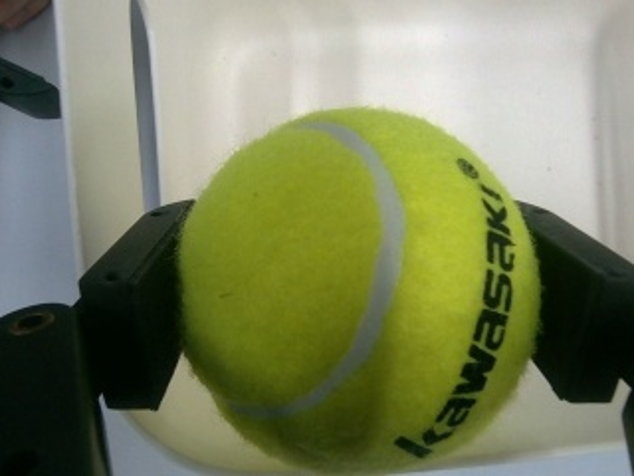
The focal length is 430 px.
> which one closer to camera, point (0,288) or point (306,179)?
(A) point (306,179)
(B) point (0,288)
A
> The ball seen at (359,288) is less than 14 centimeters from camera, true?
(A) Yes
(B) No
A
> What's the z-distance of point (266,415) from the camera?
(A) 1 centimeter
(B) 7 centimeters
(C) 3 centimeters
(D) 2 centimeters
B
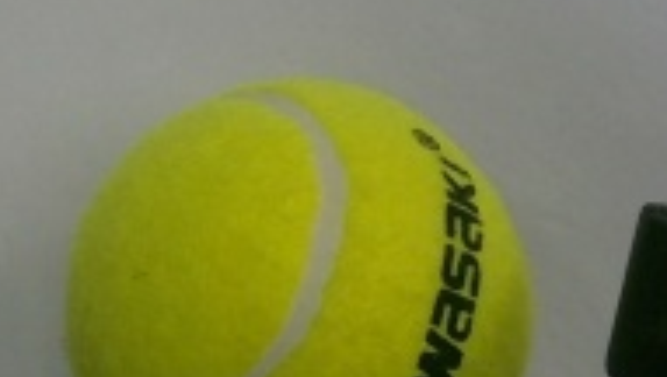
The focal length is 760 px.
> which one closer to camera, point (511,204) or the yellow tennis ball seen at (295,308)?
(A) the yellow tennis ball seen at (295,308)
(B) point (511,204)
A
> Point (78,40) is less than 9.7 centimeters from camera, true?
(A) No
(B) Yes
A
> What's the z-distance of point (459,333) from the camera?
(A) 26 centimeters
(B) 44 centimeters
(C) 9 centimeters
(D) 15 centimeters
C
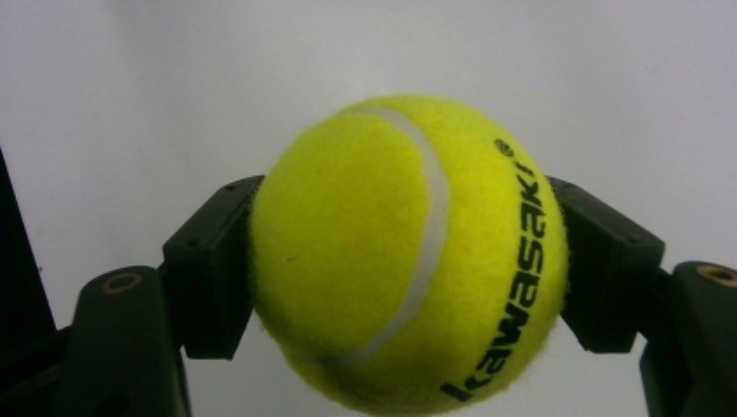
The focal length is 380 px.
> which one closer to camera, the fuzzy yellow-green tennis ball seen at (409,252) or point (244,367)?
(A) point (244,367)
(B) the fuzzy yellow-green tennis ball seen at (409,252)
B
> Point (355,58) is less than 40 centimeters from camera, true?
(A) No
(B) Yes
B
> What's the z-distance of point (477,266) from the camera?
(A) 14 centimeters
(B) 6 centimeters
B
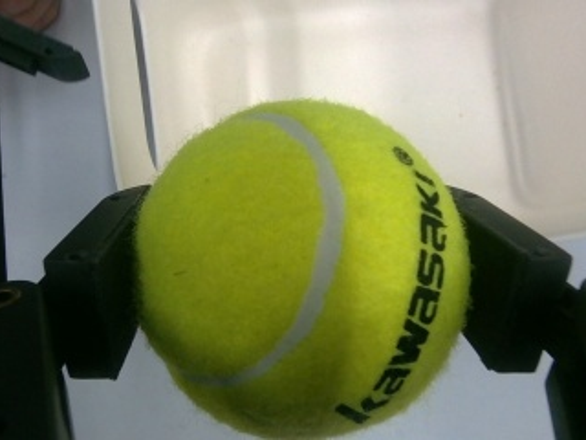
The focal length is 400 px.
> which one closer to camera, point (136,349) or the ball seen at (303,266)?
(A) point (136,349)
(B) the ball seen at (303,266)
B
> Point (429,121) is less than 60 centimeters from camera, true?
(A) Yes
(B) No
A
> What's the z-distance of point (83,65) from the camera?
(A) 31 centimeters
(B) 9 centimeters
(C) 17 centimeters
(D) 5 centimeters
C
